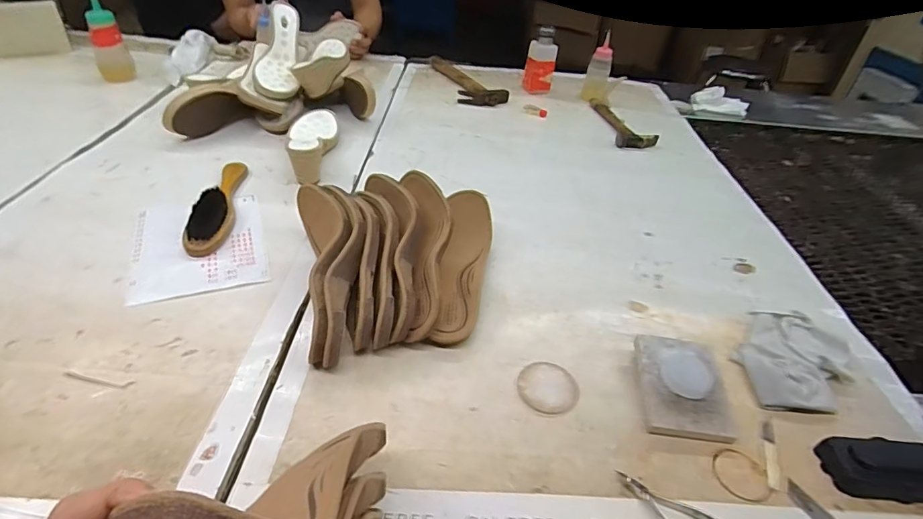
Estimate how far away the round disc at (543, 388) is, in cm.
47.9
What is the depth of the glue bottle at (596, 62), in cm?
108.1
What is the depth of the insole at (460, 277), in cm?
57.5
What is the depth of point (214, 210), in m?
0.647
